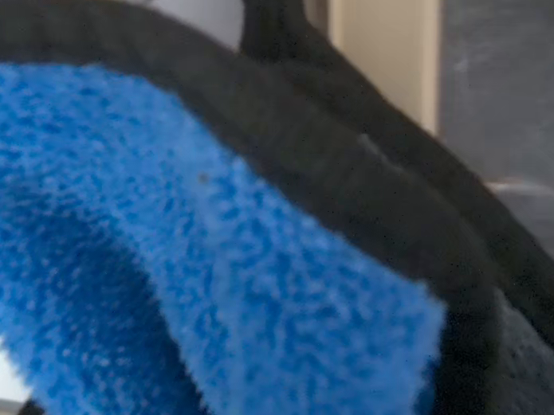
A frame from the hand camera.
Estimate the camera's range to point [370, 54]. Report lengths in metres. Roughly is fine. around 0.10 metres
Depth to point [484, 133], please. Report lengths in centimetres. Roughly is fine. around 10 centimetres
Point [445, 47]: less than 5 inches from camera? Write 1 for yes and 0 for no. 1
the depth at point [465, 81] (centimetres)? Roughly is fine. around 10 centimetres
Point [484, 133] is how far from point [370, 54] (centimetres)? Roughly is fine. around 3 centimetres
